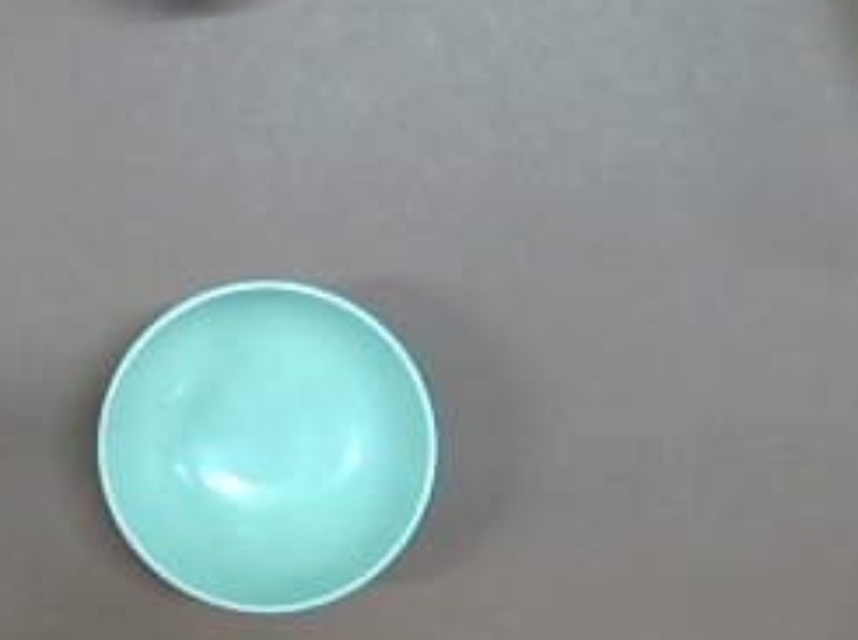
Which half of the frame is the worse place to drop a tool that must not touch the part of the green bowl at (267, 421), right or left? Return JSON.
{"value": "left"}
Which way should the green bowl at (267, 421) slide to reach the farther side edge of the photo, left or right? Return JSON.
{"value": "right"}
